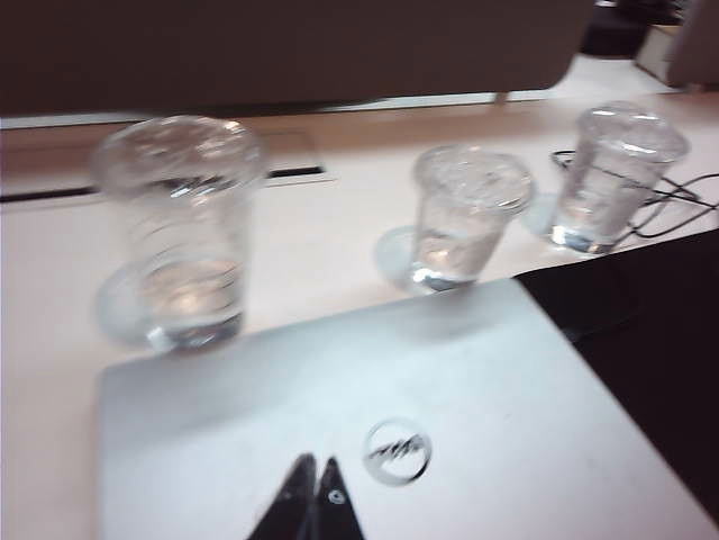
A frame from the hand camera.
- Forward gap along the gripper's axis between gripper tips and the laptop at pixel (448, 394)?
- 19.8 cm.
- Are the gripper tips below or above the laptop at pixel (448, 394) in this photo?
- Below.
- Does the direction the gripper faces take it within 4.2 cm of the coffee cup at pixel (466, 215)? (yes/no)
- No.
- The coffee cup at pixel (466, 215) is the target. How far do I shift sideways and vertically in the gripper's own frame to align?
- 7.8 cm to the right, then 6.5 cm down.
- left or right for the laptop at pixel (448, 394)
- Right.
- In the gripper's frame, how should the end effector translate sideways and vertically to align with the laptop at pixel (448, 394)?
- 6.1 cm to the right, then 16.1 cm down.
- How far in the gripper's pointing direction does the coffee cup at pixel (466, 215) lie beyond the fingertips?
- 28.1 cm.
